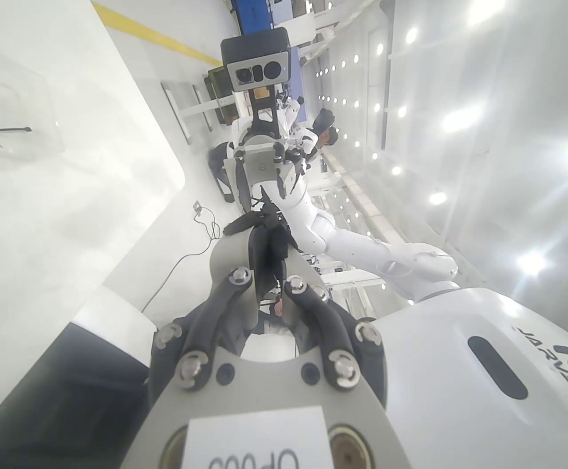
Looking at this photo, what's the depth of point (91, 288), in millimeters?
291

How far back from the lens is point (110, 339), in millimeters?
594

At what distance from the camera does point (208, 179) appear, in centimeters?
221.6

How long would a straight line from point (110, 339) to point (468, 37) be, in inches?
223.5

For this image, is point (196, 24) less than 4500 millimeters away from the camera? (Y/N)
Y

